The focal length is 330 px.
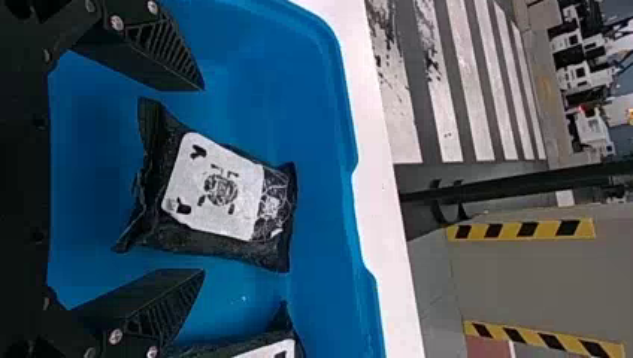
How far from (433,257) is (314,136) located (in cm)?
194.8

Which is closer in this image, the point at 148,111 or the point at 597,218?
the point at 148,111

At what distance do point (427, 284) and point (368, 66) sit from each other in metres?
1.750

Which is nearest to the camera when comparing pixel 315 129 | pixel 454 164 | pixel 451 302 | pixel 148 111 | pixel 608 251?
pixel 148 111

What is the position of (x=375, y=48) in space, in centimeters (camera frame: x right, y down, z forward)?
(32.4, -77.1, 192.6)

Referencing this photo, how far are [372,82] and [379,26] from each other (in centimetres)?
181.1

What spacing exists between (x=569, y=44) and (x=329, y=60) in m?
7.572

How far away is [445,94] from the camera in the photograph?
8.501 ft

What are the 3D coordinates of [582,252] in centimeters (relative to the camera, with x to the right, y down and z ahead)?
(136.7, 39.3, 167.6)

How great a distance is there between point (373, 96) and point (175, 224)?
320mm

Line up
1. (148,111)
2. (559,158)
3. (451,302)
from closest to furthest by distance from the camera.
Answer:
(148,111), (451,302), (559,158)

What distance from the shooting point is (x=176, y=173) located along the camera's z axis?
0.183m

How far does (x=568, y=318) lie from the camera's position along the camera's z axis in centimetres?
172.6

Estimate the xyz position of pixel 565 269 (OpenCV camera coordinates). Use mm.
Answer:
(1313, 494, 1728)

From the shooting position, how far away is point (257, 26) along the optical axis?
0.754 feet

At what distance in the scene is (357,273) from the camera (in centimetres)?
24.6

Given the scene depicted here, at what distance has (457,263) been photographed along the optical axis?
6.999 ft

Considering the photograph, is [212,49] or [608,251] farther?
[608,251]

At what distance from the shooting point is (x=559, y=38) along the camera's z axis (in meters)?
5.932

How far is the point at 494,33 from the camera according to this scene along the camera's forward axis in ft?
13.524

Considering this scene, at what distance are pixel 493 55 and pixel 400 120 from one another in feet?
8.936

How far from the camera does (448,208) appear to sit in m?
2.214

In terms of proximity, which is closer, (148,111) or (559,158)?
(148,111)
